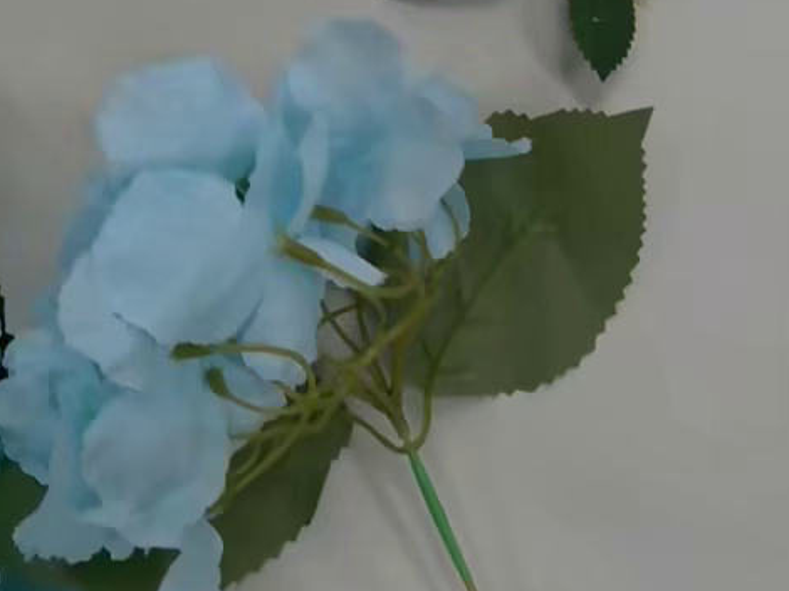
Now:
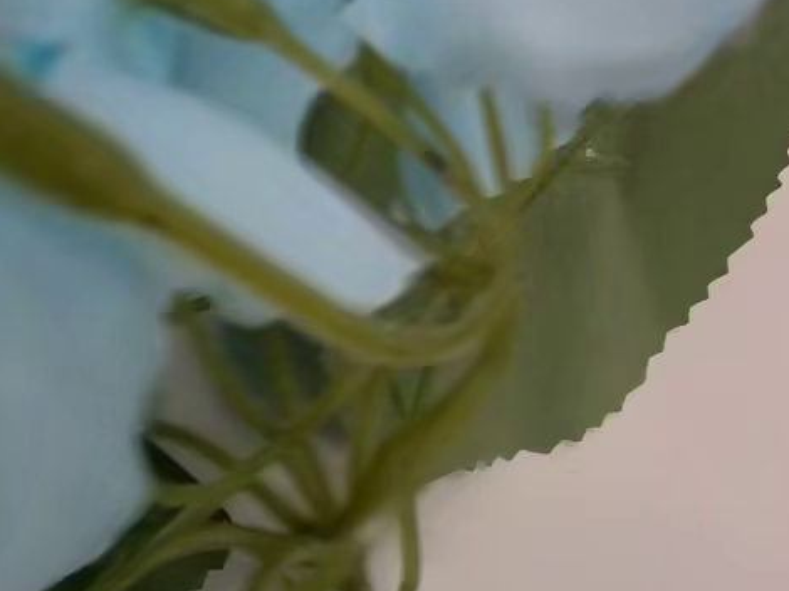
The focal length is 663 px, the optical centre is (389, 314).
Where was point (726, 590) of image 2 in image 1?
[661, 492]
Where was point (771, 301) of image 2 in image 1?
[679, 303]
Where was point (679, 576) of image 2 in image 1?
[621, 476]
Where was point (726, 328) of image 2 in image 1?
[644, 319]
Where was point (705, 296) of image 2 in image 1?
[623, 298]
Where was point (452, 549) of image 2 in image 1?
[463, 435]
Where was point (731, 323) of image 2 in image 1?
[647, 316]
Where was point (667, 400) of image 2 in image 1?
[603, 361]
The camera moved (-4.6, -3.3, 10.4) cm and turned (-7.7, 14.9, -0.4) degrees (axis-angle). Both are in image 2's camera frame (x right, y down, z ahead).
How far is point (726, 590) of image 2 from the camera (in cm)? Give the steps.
Same point in image 1: (661, 492)
Lens distortion: small
Without the rotation = (661, 492) rotated by (7.7, -14.9, 0.4) degrees = (470, 392)
Parallax in x = 470 - 726 = -256 px
Pixels from centre = 470 - 389 = 81 px
Depth = (focal length · move right - pixels from centre · move ahead) / parallax = (663 · (-4.6) - 81 · 10.4) / (-256) = (-3049.8 - 842.4) / (-256) = -3892.2 / (-256) = 15.2 cm
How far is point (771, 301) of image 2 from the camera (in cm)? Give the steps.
Same point in image 1: (679, 303)
Lens distortion: small
Without the rotation = (679, 303) rotated by (7.7, -14.9, 0.4) degrees = (493, 218)
Parallax in x = 493 - 771 = -278 px
Pixels from centre = 493 - 389 = 104 px
Depth = (focal length · move right - pixels from centre · move ahead) / parallax = (663 · (-4.6) - 104 · 10.4) / (-278) = (-3049.8 - 1081.6) / (-278) = -4131.4 / (-278) = 14.9 cm
